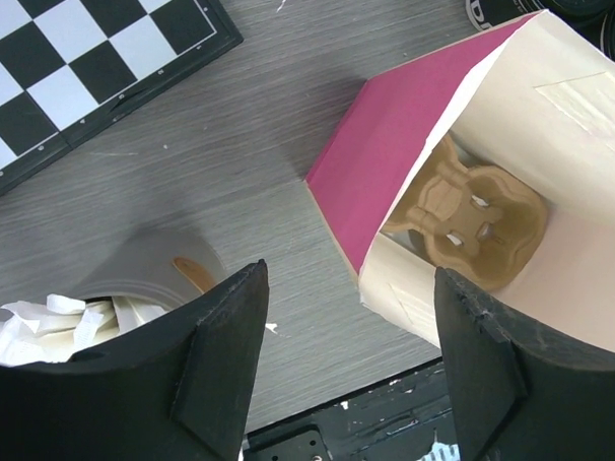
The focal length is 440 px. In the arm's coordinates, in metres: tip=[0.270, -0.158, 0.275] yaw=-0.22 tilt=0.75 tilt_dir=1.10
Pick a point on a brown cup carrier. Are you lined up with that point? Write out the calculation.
Brown cup carrier: at (478, 214)
Spot straight below the gripper: (290, 198)
Offset right in the image ≈ 0.173 m
Offset up in the image ≈ -0.018 m
Image right, in the arm's axes = (cos(yaw), sin(yaw)) = (cos(-0.22), sin(-0.22)) = (0.976, -0.218)
Image up, in the arm's axes = (-sin(yaw), cos(yaw)) = (0.218, 0.976)
Move = offset right · image right + offset up · image up = 0.173 · (0.976, -0.218) + (-0.018) · (0.218, 0.976) = (0.165, -0.055) m
New position = tip + move = (0.270, -0.158) + (0.165, -0.055) = (0.435, -0.213) m
Distance to move = √(0.165² + (-0.055)²) = 0.174 m
Lined up (within 0.02 m)? 0.174 ≥ 0.02, so no
